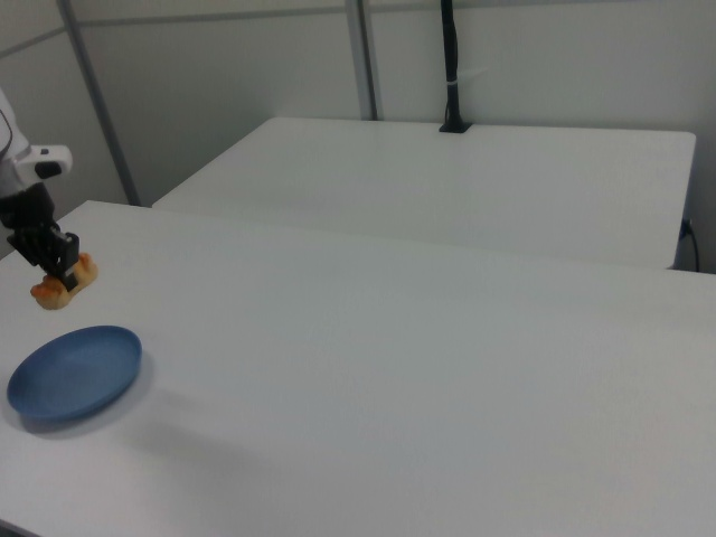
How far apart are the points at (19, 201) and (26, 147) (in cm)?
7.6
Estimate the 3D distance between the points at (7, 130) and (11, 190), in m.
0.093
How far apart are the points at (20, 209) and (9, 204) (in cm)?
1.6
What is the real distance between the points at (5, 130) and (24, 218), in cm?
14.1
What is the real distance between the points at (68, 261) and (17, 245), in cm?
9.8
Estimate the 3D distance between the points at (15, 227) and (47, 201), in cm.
5.7
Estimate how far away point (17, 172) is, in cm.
92.2
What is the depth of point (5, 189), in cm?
92.4
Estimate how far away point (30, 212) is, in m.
0.958
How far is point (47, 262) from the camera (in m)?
1.043
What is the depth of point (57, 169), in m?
0.946
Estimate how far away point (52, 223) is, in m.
0.986
